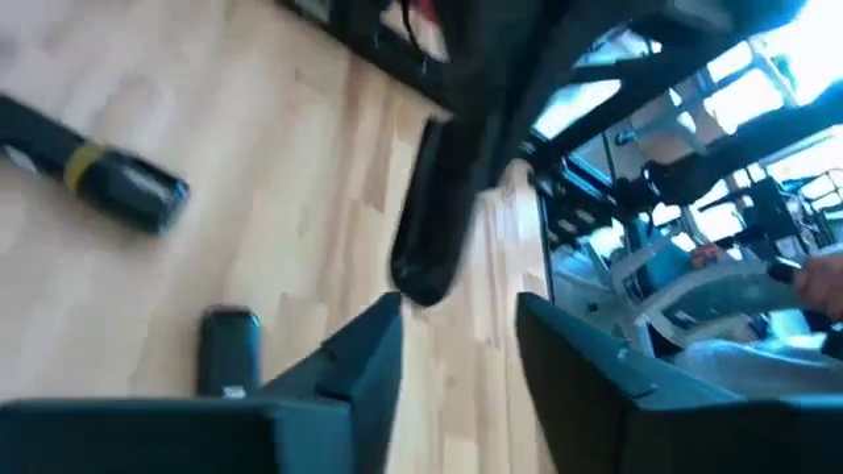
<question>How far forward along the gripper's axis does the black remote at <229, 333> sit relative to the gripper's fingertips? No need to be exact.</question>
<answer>~0.17 metres</answer>
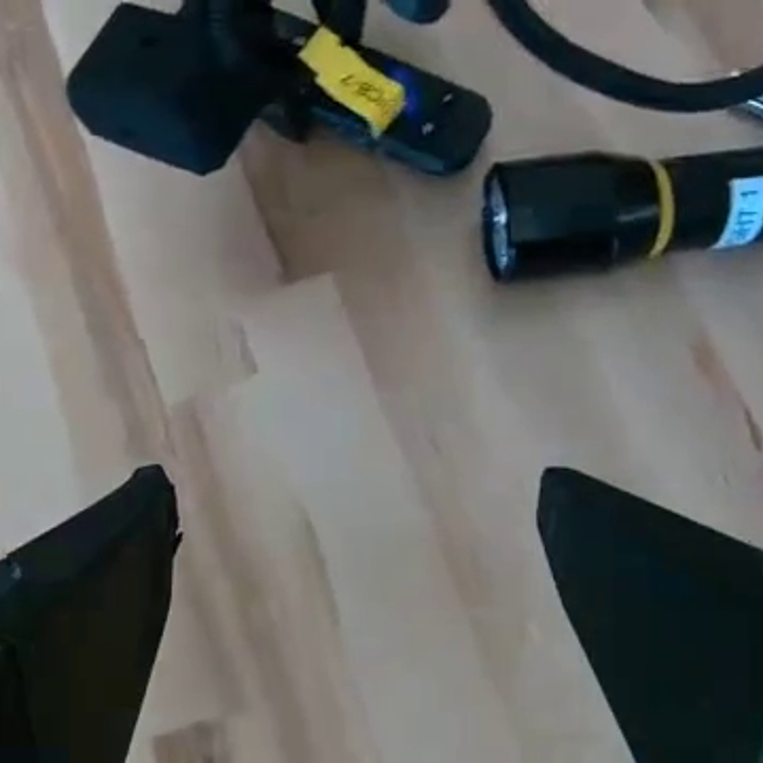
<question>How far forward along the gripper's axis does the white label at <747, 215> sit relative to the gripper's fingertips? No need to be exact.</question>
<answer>~0.16 metres</answer>
